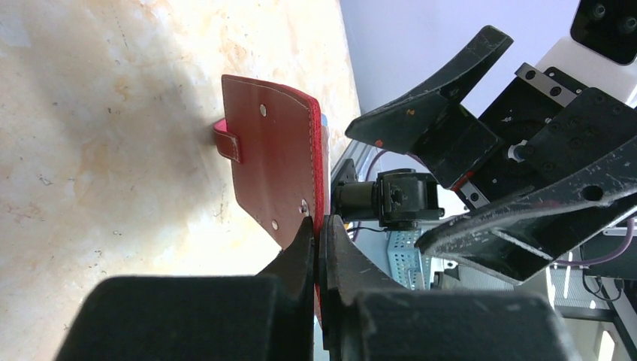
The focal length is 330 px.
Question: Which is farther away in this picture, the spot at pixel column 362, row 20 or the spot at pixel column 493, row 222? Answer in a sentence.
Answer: Out of the spot at pixel column 362, row 20 and the spot at pixel column 493, row 222, the one further from the camera is the spot at pixel column 362, row 20.

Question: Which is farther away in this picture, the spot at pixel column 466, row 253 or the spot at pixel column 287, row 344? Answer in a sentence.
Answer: Ranking the spot at pixel column 466, row 253 and the spot at pixel column 287, row 344 by depth, the farther comes out as the spot at pixel column 466, row 253.

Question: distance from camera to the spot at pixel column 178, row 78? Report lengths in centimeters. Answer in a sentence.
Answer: The picture puts the spot at pixel column 178, row 78 at a depth of 24.2 cm.

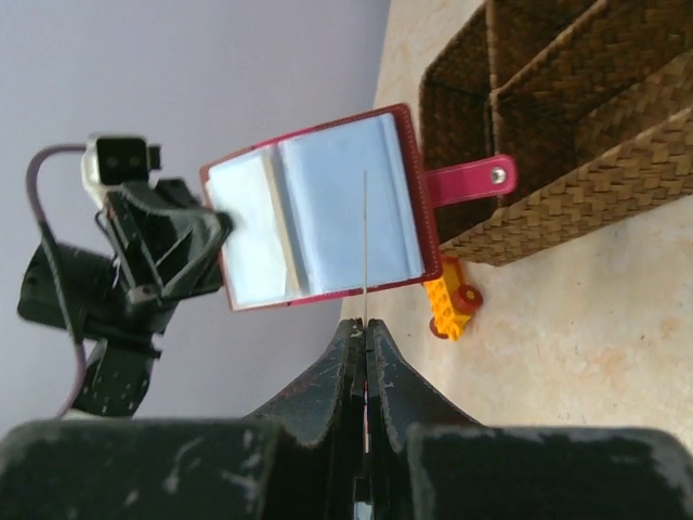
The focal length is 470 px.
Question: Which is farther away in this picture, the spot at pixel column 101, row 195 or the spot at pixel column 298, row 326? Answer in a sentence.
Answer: Out of the spot at pixel column 101, row 195 and the spot at pixel column 298, row 326, the one further from the camera is the spot at pixel column 298, row 326.

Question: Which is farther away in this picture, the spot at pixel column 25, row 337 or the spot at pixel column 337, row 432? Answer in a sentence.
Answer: Ranking the spot at pixel column 25, row 337 and the spot at pixel column 337, row 432 by depth, the farther comes out as the spot at pixel column 25, row 337.

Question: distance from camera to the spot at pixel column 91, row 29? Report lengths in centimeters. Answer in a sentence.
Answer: The picture puts the spot at pixel column 91, row 29 at a depth of 72.3 cm.

